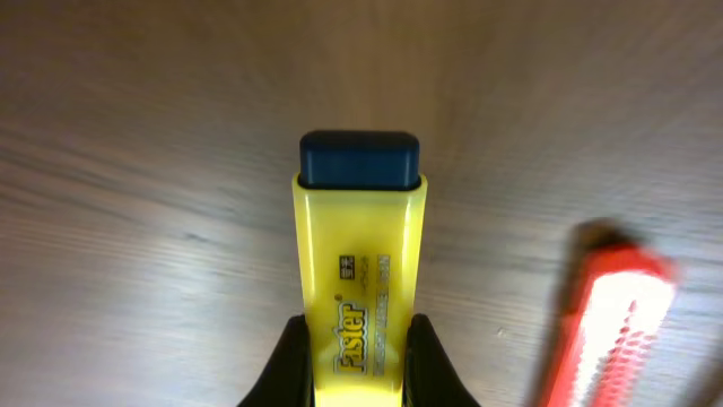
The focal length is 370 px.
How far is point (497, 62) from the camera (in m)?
0.101
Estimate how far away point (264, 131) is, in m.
0.116
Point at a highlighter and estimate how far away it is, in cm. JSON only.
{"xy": [359, 184], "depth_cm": 6.9}
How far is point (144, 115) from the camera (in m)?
0.118
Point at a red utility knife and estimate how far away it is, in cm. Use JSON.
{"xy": [626, 289], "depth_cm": 11.7}
